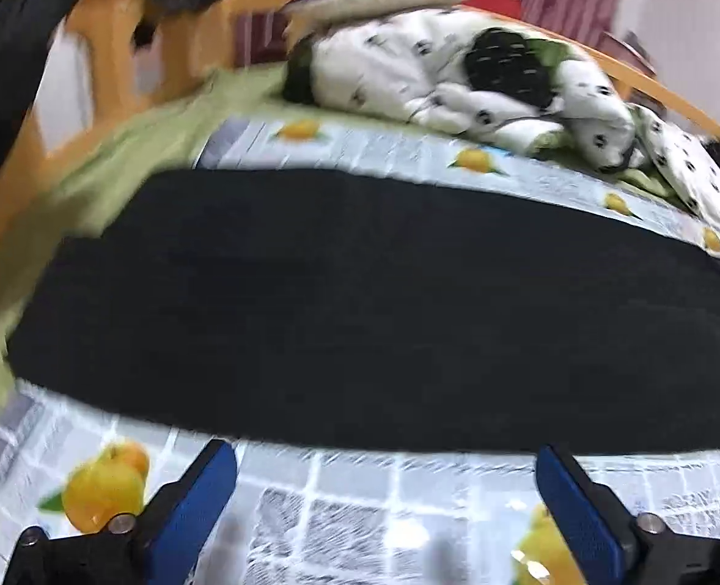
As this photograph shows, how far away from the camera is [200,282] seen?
0.844 feet

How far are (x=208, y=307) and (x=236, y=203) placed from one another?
14.1 cm

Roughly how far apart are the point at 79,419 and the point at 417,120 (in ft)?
2.07

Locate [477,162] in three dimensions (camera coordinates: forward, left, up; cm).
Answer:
(49.1, -16.0, 18.6)

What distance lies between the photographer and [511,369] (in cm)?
22.3

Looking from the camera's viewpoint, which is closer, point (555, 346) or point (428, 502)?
point (428, 502)

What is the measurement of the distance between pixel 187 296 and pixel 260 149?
0.946ft

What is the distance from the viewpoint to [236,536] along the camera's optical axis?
0.14 meters

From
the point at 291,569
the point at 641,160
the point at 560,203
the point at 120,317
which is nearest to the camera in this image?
the point at 291,569

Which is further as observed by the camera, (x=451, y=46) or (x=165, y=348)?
(x=451, y=46)

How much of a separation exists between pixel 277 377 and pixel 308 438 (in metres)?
0.04

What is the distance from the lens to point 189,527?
7.3cm

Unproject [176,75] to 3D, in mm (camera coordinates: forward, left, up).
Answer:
(689, 423, 510)

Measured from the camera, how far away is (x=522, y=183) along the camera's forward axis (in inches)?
18.73

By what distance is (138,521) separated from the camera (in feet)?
0.21

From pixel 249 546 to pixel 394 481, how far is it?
80mm

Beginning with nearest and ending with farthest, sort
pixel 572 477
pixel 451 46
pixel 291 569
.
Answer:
pixel 572 477, pixel 291 569, pixel 451 46

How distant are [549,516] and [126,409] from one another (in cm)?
24.9

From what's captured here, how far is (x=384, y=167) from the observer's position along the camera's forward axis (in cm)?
44.9

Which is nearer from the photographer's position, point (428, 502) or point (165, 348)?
point (428, 502)

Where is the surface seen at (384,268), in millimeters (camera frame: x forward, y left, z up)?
(283, -18, 18)

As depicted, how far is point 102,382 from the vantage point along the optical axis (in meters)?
0.19

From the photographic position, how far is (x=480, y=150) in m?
0.52
